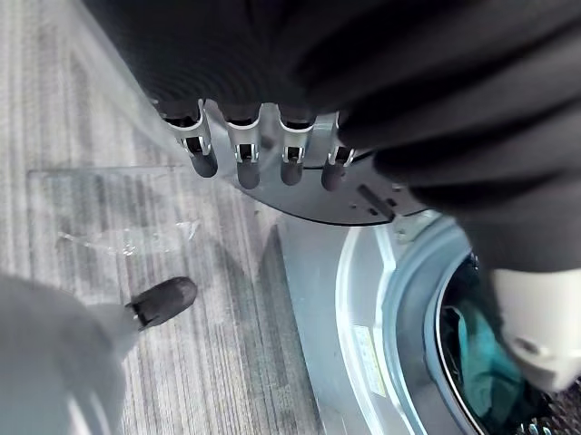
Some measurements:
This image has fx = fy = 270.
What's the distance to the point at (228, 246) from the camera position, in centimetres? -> 60.6 centimetres.
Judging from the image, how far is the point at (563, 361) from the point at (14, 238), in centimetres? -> 72.7 centimetres.
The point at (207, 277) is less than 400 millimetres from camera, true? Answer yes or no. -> No.
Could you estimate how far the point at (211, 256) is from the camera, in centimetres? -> 59.0 centimetres.
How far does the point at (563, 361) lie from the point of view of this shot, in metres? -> 0.132 metres.
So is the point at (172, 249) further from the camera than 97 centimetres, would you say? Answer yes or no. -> No.
